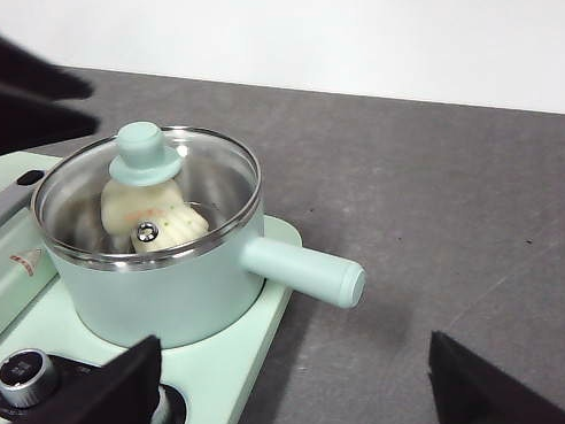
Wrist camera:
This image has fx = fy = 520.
Prompt: I want to know how far the surface at column 454, row 277 is from the camera.
A: 98.5 cm B: 48.9 cm C: 198.5 cm D: 24.3 cm
Response: B

Prompt: I want to know how far the steamer at column 164, row 285 is from the camera.
A: 33.1 cm B: 229.7 cm C: 63.1 cm D: 120.4 cm
Response: A

Prompt: I want to know how far the surface at column 407, row 267 is from the camera.
A: 23.9 cm B: 50.2 cm C: 105.4 cm
Response: B

Prompt: I want to know how far the surface at column 339, row 317 is from the camera.
A: 102.7 cm B: 45.7 cm C: 30.5 cm D: 68.5 cm
Response: B

Prompt: I want to know how far the surface at column 450, row 245 is from the camera.
A: 101.0 cm B: 52.5 cm
Response: B

